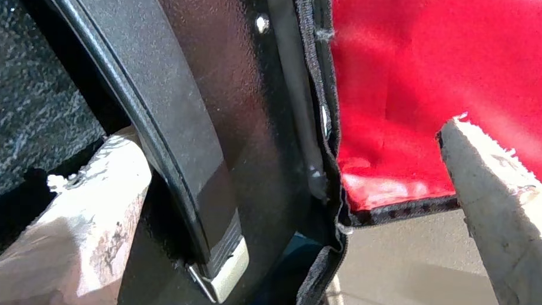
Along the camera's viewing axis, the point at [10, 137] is 9.5 cm out.
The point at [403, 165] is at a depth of 24.1 cm.
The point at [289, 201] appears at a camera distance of 22.9 cm.
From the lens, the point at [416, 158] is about 23.7 cm away.
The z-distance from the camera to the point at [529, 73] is 19.9 cm.
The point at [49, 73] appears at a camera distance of 9.9 cm.
